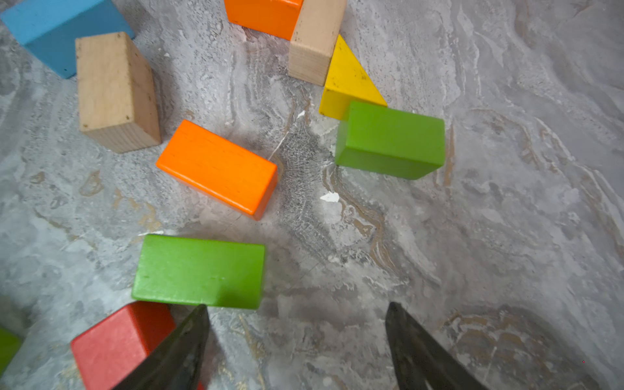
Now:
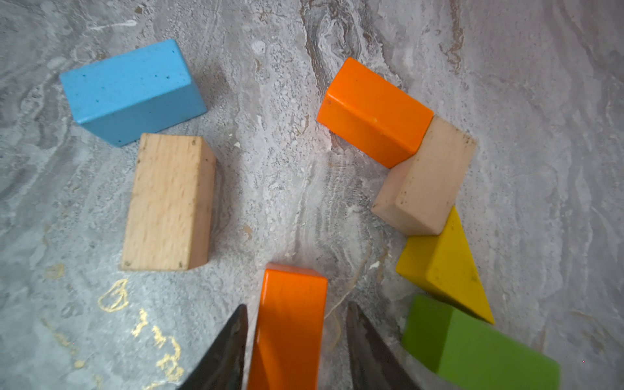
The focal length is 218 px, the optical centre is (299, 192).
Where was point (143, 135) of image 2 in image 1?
[77, 39]
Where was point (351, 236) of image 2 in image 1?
[277, 98]
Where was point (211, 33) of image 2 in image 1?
out of view
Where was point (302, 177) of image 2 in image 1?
[226, 65]
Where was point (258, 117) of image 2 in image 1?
[180, 31]
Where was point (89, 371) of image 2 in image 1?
[84, 240]
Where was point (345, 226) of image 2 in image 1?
[271, 92]
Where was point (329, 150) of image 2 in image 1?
[244, 41]
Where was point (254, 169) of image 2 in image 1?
[185, 69]
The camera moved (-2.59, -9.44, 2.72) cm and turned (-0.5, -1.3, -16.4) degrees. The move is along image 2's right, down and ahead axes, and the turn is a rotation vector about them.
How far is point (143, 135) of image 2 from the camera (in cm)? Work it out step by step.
In image 1: (77, 39)
Lens distortion: small, but non-square pixels can throw off triangulation
Estimated depth ≈ 10.5 cm
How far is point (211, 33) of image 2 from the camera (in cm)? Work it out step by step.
In image 1: out of view, so can't triangulate
Estimated depth ≈ 15.2 cm
